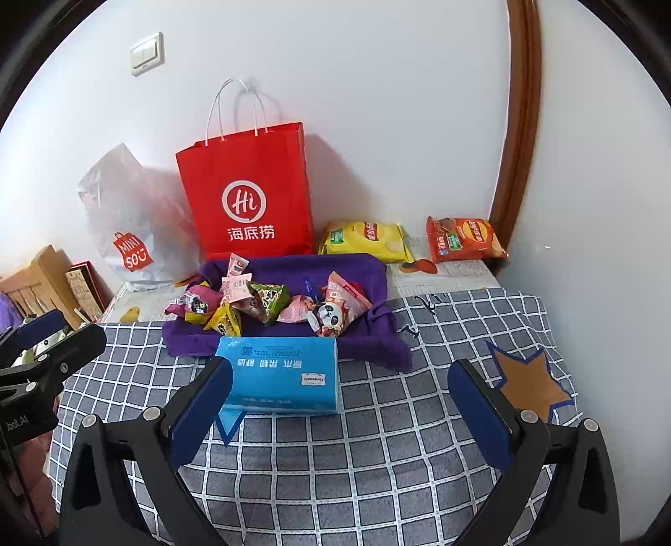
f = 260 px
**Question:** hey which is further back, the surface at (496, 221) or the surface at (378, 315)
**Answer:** The surface at (496, 221) is farther.

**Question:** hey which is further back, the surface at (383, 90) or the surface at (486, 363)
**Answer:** The surface at (383, 90) is farther.

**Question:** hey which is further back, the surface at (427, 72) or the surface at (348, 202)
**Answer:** The surface at (348, 202) is farther.

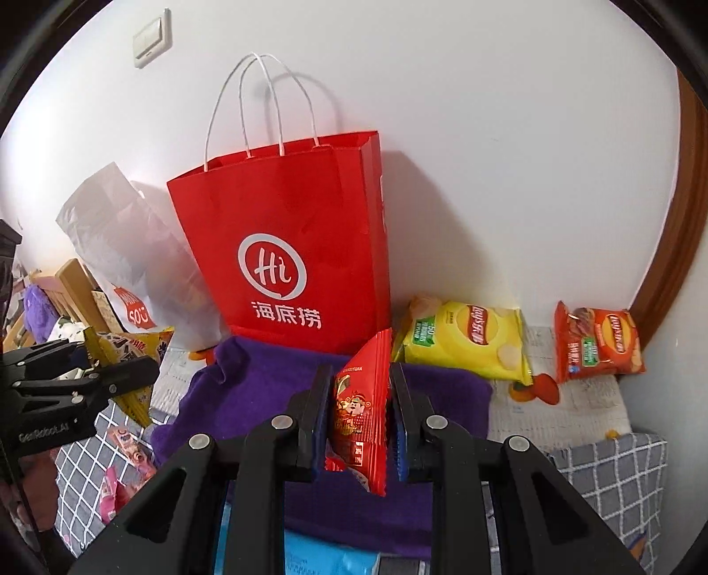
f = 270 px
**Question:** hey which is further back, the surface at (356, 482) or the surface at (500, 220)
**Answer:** The surface at (500, 220) is farther.

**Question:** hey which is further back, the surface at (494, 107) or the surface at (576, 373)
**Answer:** The surface at (576, 373) is farther.

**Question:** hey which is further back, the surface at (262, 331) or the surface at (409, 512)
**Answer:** The surface at (262, 331) is farther.

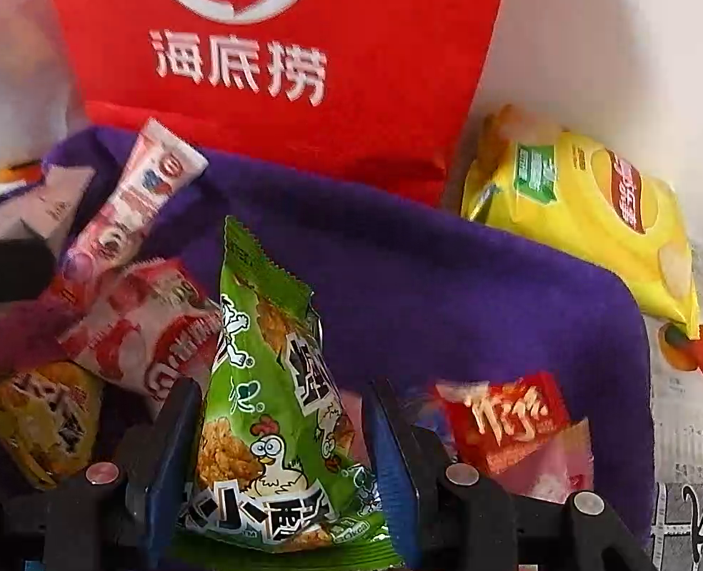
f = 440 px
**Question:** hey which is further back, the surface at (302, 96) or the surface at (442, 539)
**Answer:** The surface at (302, 96) is farther.

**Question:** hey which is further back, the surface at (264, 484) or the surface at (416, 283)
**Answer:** The surface at (416, 283) is farther.

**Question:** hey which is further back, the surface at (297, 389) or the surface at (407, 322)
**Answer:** The surface at (407, 322) is farther.

